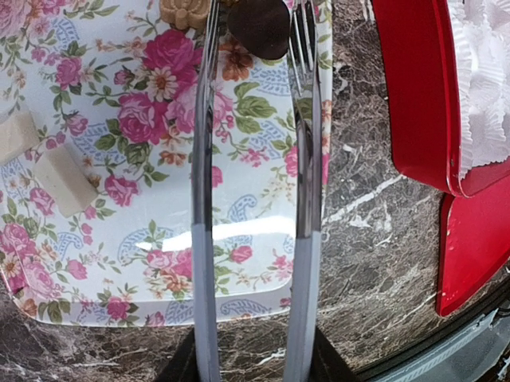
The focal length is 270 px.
1. If the robot shifts sideways to the camera's left, does it go away from or toward the flowery tray at pixel x=103, y=76?
[a] away from
[b] toward
[b]
2. If the flowery tray at pixel x=103, y=76 were pushed a little toward the right edge of the frame, would it get farther from the centre?
[a] yes
[b] no
[b]
